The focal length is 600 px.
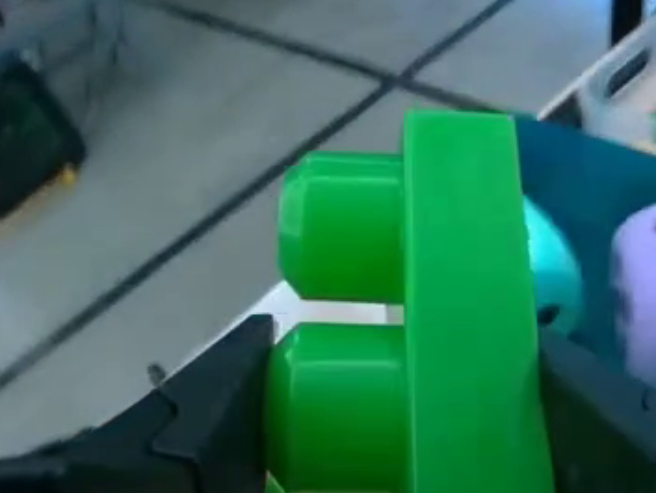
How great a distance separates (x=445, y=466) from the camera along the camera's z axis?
0.080 m

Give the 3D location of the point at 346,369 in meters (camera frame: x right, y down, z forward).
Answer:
(0.003, 0.017, 0.085)

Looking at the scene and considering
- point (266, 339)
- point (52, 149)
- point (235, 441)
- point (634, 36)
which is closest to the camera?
point (235, 441)

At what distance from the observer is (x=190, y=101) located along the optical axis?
2.748 meters

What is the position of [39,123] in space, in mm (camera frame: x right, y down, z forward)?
(-1213, -517, 2527)

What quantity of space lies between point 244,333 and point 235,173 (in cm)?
217.2

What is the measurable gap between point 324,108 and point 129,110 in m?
1.101

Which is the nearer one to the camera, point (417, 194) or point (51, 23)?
point (417, 194)

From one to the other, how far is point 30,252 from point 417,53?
1700 mm

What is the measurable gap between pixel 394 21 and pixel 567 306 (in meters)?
2.581

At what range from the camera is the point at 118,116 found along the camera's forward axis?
9.447ft

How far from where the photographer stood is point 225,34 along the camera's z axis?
3174 mm

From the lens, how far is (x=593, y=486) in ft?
0.229

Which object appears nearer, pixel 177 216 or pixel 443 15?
pixel 177 216

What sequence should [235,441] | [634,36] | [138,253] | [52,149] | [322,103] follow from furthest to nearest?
1. [52,149]
2. [322,103]
3. [138,253]
4. [634,36]
5. [235,441]

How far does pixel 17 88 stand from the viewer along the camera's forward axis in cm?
245.9

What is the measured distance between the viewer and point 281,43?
2.897 meters

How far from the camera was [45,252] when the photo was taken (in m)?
2.265

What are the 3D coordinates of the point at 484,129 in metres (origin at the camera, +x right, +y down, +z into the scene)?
(0.026, -0.019, 0.100)

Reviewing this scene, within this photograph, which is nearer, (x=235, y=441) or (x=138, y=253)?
(x=235, y=441)

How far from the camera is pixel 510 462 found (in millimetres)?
80

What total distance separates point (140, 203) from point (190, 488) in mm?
2351

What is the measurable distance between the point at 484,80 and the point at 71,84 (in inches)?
85.07
